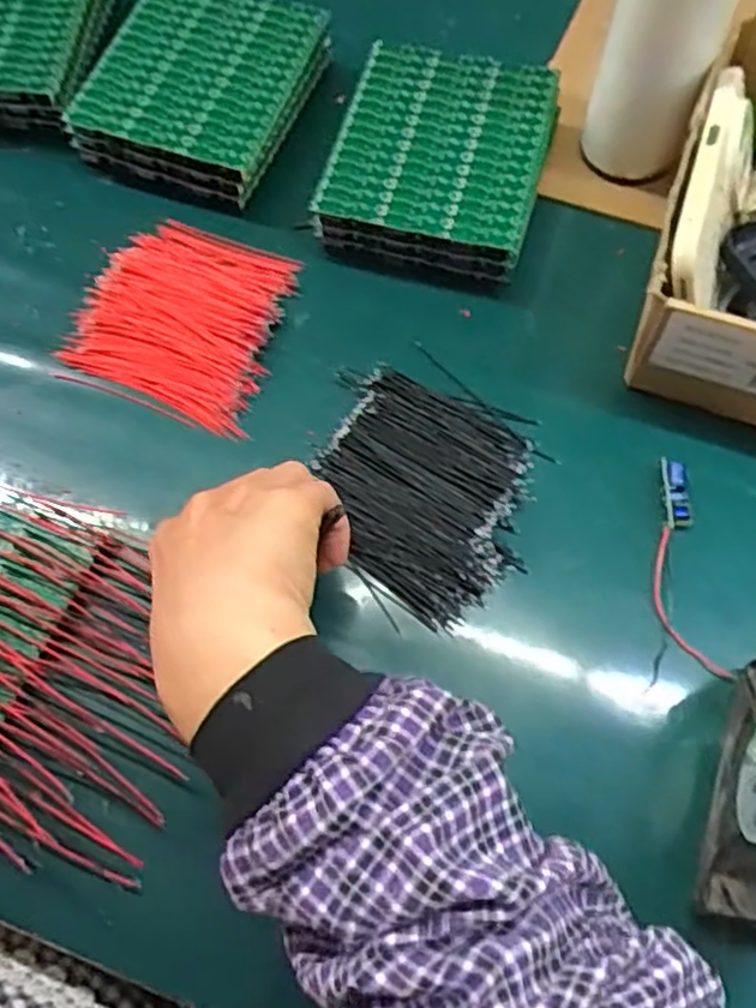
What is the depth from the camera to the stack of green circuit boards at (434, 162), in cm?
51.7
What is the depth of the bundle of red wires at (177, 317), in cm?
48.5
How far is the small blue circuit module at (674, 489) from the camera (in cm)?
44.2
